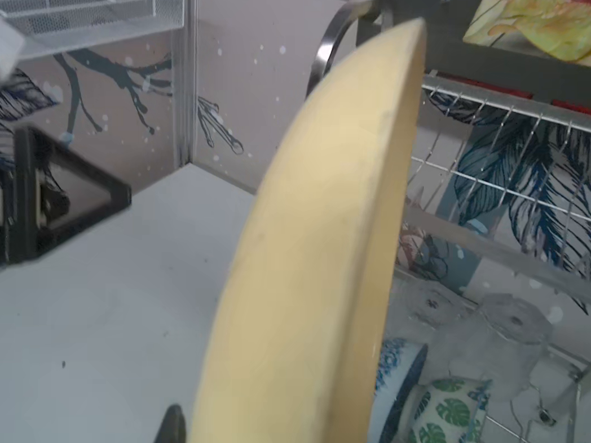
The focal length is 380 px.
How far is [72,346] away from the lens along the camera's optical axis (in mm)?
476

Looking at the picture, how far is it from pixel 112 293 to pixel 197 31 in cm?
52.8

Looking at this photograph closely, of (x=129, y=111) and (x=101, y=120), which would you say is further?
(x=129, y=111)

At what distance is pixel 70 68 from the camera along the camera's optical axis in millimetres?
580

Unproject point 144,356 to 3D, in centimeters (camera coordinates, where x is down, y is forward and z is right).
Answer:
(17.3, 49.3, -20.6)

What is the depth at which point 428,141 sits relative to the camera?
2.170 feet

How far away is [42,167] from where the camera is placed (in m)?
0.17

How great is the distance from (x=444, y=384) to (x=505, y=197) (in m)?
0.35

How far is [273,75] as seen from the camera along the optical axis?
0.73m

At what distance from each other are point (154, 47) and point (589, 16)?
648mm

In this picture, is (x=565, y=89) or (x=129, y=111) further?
(x=129, y=111)

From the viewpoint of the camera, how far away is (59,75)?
567mm

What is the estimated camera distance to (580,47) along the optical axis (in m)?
0.40

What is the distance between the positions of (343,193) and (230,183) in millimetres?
822

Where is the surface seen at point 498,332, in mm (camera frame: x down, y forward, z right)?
(108, 459, 204)

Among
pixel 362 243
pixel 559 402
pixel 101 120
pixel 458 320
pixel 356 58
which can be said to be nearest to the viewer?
pixel 362 243

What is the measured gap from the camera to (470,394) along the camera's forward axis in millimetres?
376

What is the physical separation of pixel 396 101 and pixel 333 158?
1.7 cm

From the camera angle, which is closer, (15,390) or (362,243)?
(362,243)

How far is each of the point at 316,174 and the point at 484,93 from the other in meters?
0.43

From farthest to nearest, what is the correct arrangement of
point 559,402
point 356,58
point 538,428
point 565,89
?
point 559,402 > point 538,428 > point 565,89 > point 356,58

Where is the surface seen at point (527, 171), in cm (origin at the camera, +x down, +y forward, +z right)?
(-6.9, 61.8, 31.5)

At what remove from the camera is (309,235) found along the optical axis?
65mm
